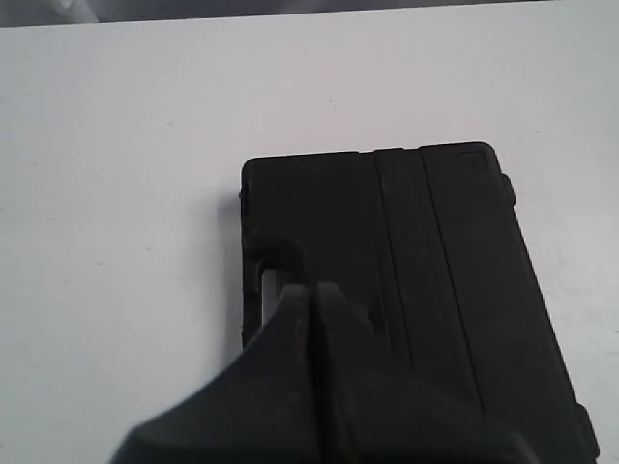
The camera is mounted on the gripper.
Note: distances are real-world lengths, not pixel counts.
Measured point to point, point (277,317) and point (103,331) are 33.8 centimetres apart.
Seen from the camera, of point (418,164) and point (277,317) the further one is point (418,164).
Judging by eye, point (103,331) is 38.6 centimetres from the camera.
Measured from the camera, point (318,114) is 48.2 centimetres away.
The scene depth at point (472,104) is 48.1 centimetres.
Measured from the camera, point (442,298) is 33.1 centimetres away.
